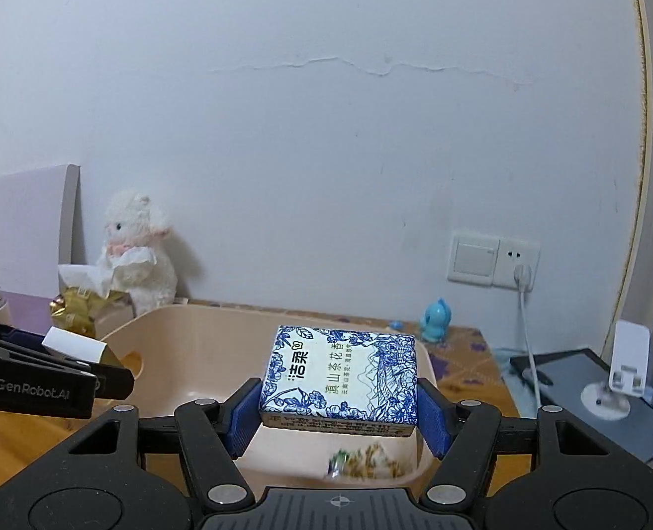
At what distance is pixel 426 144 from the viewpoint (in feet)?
1.921

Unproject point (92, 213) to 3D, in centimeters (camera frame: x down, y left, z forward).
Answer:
(-12.4, 52.0, 70.1)

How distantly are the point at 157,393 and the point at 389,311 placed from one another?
438 mm

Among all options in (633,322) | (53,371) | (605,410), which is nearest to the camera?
(53,371)

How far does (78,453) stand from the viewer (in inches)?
2.43

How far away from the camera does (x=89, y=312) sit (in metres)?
0.499

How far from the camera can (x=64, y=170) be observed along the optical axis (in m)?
0.636

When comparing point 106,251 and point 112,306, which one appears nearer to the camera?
point 112,306

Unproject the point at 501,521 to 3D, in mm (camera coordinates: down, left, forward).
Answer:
(40, -27, 43)

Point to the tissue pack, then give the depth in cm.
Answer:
(339, 379), 12.9 cm

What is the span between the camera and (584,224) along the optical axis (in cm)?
57.6

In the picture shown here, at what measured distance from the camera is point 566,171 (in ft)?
1.824

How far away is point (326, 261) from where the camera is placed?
0.666 meters

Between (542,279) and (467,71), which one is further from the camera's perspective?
(542,279)

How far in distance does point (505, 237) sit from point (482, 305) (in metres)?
0.136

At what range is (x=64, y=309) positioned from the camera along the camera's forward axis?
0.518 meters

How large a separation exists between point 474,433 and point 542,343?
717mm

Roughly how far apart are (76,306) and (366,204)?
1.728 feet
